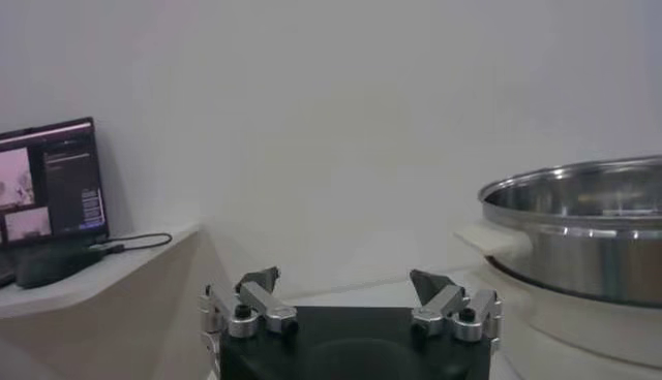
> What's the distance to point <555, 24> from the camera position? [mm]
I'd say 642 mm.
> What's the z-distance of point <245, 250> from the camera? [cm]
I'd say 74.3 cm.
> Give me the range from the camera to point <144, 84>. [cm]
70.2 cm or so.
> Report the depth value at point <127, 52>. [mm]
Close to 694 mm.
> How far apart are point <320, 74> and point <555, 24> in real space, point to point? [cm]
About 46.1 cm.
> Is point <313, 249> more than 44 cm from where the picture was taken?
yes
